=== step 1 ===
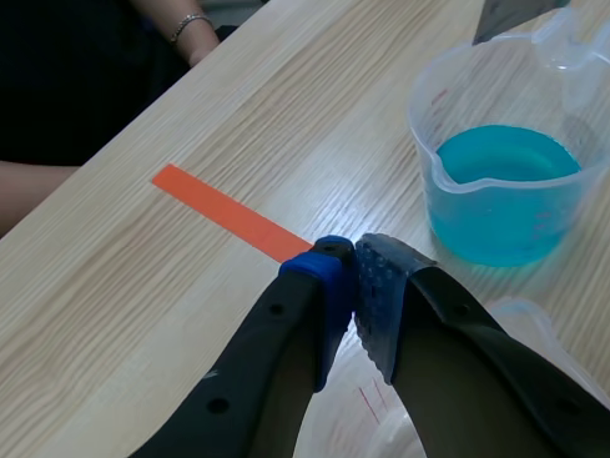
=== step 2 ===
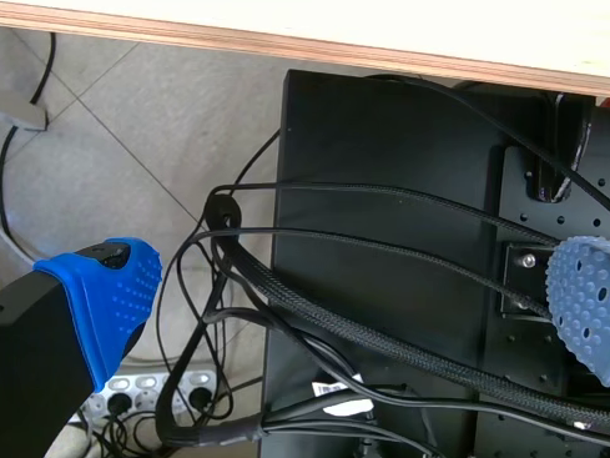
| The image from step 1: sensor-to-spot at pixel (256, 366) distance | 7 cm |
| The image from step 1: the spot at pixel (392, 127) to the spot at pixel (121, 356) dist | 22 cm |
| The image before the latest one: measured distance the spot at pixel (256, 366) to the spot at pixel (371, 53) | 35 cm |
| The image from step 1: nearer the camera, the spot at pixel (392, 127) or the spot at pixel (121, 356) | The spot at pixel (121, 356) |
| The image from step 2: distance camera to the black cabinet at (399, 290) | 36 cm |
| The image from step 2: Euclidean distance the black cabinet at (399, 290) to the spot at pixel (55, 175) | 66 cm |
